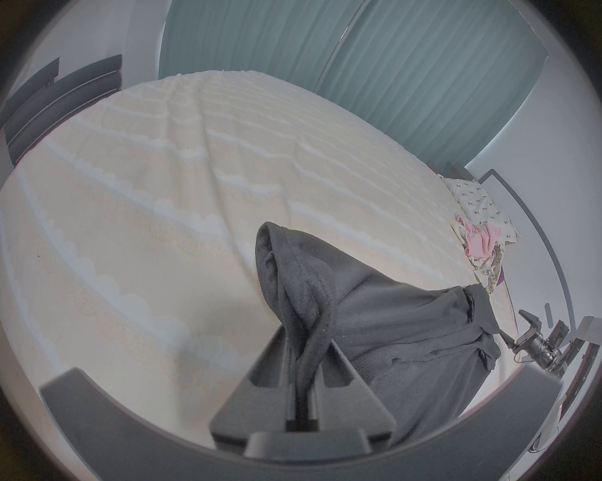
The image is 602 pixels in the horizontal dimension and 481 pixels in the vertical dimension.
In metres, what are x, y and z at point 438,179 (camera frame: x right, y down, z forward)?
(1.043, -0.464, 0.954)

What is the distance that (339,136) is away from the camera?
0.397 metres

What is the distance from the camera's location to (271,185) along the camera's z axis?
177mm

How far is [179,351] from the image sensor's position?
7.0 centimetres

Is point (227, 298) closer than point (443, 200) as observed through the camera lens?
Yes

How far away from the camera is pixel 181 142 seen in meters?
0.156

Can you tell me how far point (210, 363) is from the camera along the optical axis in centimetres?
7.5

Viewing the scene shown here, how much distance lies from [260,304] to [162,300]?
66mm

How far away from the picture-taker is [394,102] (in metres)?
0.979

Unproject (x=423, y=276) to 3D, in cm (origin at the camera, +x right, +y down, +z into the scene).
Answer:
(19.0, 5.5, 21.2)

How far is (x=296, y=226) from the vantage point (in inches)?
6.34

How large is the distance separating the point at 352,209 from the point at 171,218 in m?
0.209

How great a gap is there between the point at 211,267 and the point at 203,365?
0.065m

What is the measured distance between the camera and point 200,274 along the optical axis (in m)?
0.100

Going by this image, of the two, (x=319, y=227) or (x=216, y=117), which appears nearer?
(x=319, y=227)

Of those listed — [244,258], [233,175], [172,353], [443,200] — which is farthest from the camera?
[443,200]

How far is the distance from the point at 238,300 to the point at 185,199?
0.329 feet

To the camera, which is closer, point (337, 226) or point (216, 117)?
point (337, 226)

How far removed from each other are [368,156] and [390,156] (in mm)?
248

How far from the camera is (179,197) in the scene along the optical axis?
0.398 feet

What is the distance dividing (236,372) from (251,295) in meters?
0.051

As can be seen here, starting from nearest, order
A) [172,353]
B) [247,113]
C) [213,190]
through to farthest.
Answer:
[172,353] → [213,190] → [247,113]

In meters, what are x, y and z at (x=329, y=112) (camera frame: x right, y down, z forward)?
(0.118, -0.531, 0.562)
